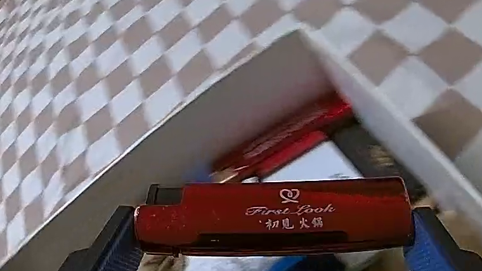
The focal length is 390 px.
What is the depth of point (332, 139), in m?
0.201
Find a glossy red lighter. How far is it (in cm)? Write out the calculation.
Position in the image: (358, 214)
Endpoints: (272, 183), (274, 254)
Apparent size = √((274 − 272)² + (254 − 183)²) = 71 px
Actual size ≈ 2.1 cm
Distance = focal length × actual size ÷ apparent size = 390 × 2.1 ÷ 71 = 11.5 cm
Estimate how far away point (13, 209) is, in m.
0.367
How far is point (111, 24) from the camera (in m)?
0.450
